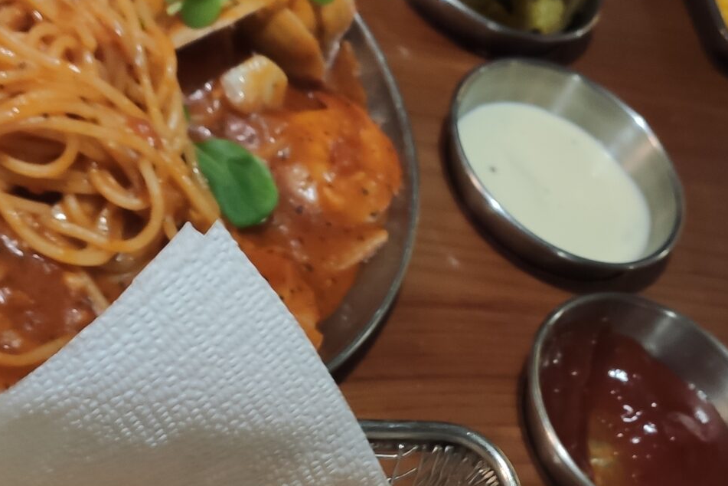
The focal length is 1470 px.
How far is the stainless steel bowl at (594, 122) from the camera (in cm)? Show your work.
Opposite edges: (452, 170), (676, 170)
True size ≈ 7.4 cm
Apparent size = 676 − 452 = 224 px
Depth = focal length × true size ÷ apparent size = 1470 × 7.4 ÷ 224 = 48.6 cm
